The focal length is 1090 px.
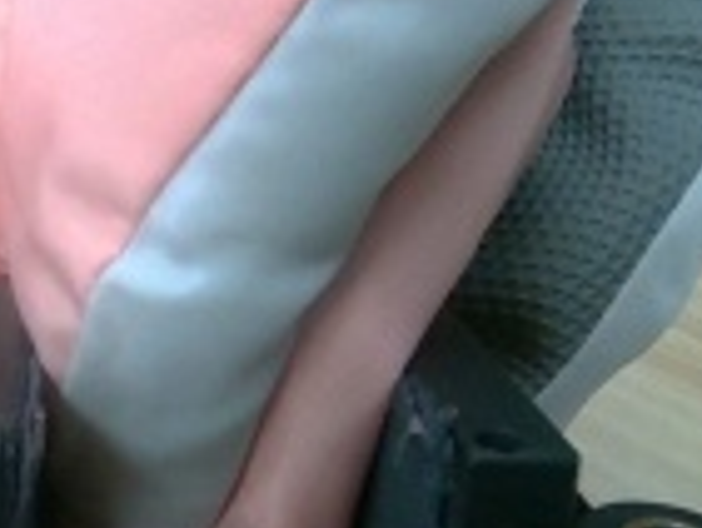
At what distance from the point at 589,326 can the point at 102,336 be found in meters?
0.049

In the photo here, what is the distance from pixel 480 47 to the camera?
7.2 centimetres

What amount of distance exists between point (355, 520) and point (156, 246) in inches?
1.28

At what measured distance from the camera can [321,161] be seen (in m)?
0.071

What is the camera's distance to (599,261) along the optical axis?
0.347ft

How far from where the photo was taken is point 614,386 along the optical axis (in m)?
0.334

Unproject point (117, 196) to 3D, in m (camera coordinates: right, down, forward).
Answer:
(-0.016, -0.005, 0.072)

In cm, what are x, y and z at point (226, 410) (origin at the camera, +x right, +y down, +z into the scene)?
(-0.9, 1.1, 8.0)

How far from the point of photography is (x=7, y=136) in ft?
0.255

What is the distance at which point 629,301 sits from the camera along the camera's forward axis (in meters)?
0.107

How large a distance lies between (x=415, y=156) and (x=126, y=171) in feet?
0.068

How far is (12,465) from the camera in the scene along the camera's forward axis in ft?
0.227

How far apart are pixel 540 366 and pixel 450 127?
0.112 ft

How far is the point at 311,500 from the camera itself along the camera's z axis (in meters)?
0.086

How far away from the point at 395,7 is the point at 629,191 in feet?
0.149

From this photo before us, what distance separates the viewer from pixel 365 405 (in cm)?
8.5

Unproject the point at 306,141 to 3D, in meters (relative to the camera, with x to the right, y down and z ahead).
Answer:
(-0.003, -0.008, 0.070)
